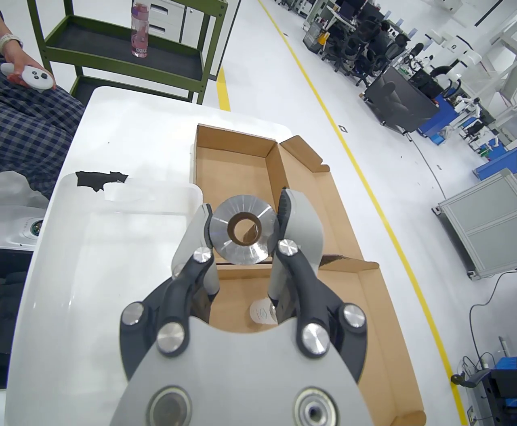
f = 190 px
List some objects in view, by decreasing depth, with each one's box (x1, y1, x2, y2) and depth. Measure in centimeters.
- black office chair: [345, 42, 405, 88], 367.1 cm
- black office chair: [322, 34, 366, 72], 345.6 cm
- black monitor: [338, 2, 355, 20], 323.6 cm
- black office chair: [353, 20, 380, 43], 318.5 cm
- black monitor: [343, 0, 366, 13], 312.0 cm
- black monitor: [358, 3, 385, 23], 308.9 cm
- green utility cart: [27, 0, 227, 105], 78.0 cm
- pink water bottle: [131, 0, 150, 58], 76.2 cm
- brown cardboard box: [195, 125, 426, 426], 51.0 cm
- white plastic bin: [5, 175, 202, 426], 32.1 cm
- white cylindrical object: [250, 298, 277, 325], 30.9 cm

